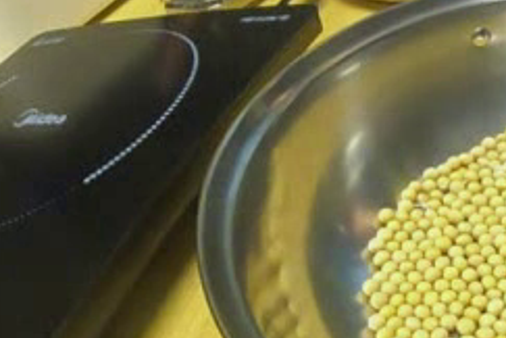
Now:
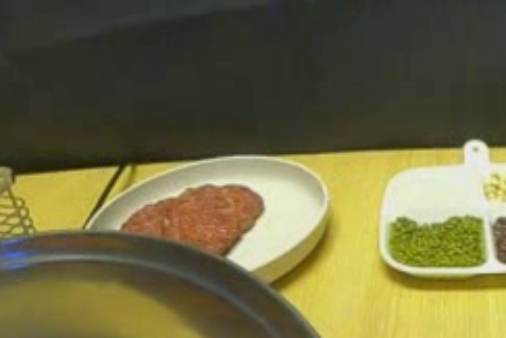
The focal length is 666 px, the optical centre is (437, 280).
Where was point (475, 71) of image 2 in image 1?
out of view
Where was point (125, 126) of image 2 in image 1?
out of view
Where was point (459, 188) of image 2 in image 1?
out of view
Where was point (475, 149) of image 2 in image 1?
out of view
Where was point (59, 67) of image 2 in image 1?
out of view
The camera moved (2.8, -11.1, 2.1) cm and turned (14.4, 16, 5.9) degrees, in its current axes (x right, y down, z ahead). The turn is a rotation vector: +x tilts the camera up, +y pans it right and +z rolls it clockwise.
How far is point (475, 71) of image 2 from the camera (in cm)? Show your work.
Same point in image 1: out of view, so can't triangulate
Estimated depth ≈ 58.9 cm
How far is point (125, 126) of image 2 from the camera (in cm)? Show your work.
Same point in image 1: out of view, so can't triangulate
Estimated depth ≈ 62.2 cm
